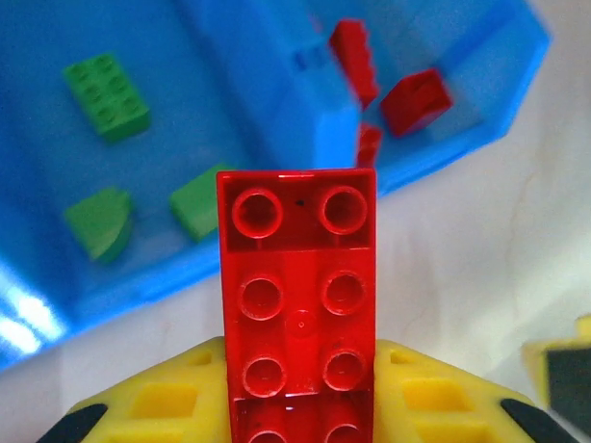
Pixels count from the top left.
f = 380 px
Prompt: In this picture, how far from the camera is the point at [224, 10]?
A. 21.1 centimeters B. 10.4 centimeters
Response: A.

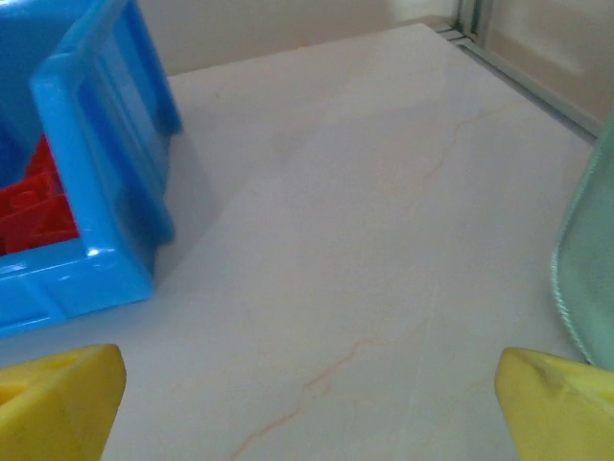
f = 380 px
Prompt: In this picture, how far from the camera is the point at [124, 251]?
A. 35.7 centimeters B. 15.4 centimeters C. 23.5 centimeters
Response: B.

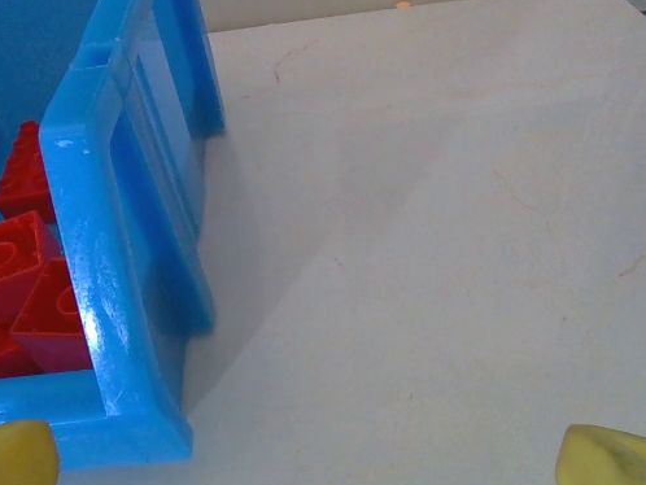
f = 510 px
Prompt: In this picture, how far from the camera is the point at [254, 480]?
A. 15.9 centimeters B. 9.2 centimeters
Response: A.

